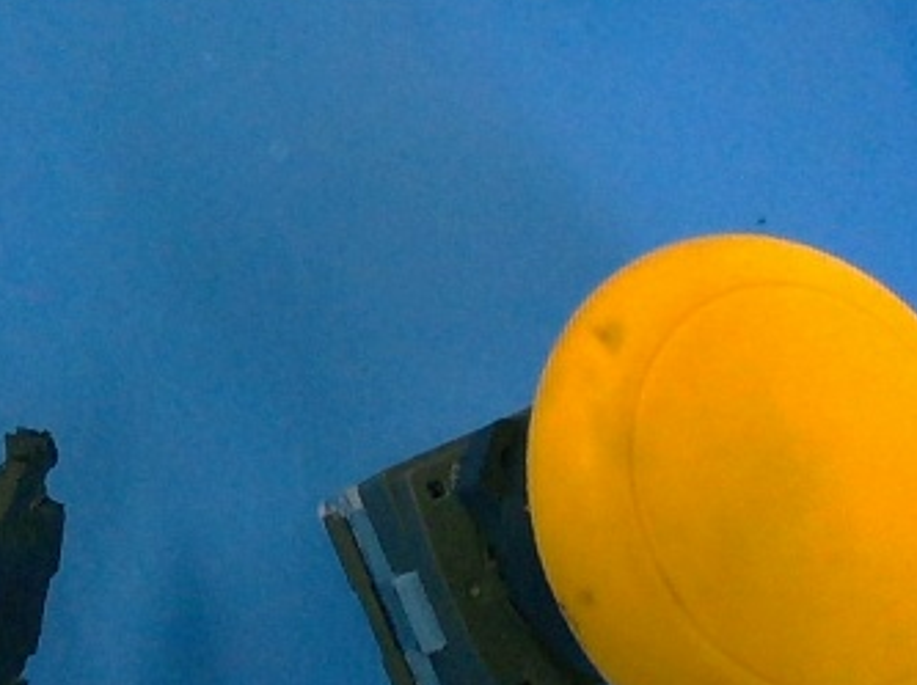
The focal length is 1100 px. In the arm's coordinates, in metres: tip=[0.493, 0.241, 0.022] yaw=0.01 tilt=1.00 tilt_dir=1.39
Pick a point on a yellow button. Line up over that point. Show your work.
Yellow button: pixel (769, 507)
Spot straight below the gripper: (504, 492)
Gap right in the picture ≈ 0.008 m
Gap up in the picture ≈ -0.006 m
Picture right, in the arm's axes = (cos(yaw), sin(yaw)) = (cos(0.01), sin(0.01)) = (1.000, 0.010)
Picture up, in the arm's axes = (-sin(yaw), cos(yaw)) = (-0.010, 1.000)
Move = gap right × picture right + gap up × picture up = 0.008 × (1.000, 0.010) + (-0.006) × (-0.010, 1.000) = (0.008, -0.006) m
Target = tip + move = (0.493, 0.241) + (0.008, -0.006) = (0.501, 0.235) m
Distance to move = √(0.008² + (-0.006)²) = 0.010 m
Lined up already (within 0.02 m)? 0.010 < 0.02, so yes
